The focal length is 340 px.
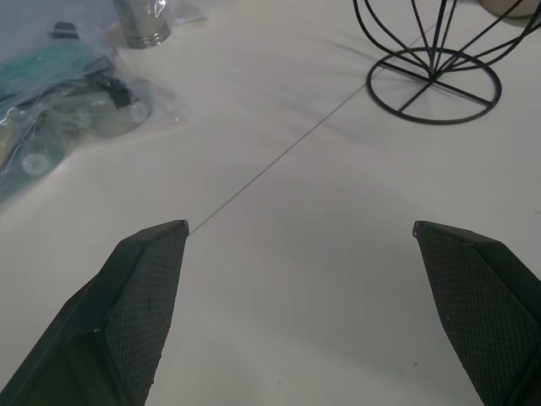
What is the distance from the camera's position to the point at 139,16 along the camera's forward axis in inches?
18.22

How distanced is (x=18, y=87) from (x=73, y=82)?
0.05 meters

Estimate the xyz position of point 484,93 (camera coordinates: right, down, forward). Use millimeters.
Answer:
(229, -119, 352)

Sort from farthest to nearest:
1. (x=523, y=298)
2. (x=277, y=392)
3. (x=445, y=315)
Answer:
1. (x=277, y=392)
2. (x=445, y=315)
3. (x=523, y=298)

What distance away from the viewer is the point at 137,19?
1.525 feet

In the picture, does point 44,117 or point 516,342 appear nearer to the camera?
point 516,342

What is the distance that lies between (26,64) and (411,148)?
39.8 centimetres

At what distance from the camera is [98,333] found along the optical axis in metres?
0.06

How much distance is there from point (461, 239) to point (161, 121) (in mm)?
368

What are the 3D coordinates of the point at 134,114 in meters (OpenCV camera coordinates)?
(-0.155, -0.103, 0.377)

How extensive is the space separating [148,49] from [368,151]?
0.37 meters

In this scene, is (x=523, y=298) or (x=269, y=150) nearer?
(x=523, y=298)

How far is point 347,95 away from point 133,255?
0.35 m

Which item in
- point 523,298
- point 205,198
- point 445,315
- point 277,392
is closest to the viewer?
point 523,298

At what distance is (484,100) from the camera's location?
1.122 ft

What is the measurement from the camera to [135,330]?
2.56 inches

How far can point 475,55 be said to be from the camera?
38.6 cm

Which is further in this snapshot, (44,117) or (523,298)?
(44,117)

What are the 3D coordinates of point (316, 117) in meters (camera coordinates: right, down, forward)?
(0.050, -0.094, 0.362)

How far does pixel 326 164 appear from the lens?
32.2 cm

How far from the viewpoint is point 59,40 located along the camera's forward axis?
0.36 m

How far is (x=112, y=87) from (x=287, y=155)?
207 mm

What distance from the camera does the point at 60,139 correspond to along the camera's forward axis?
356mm
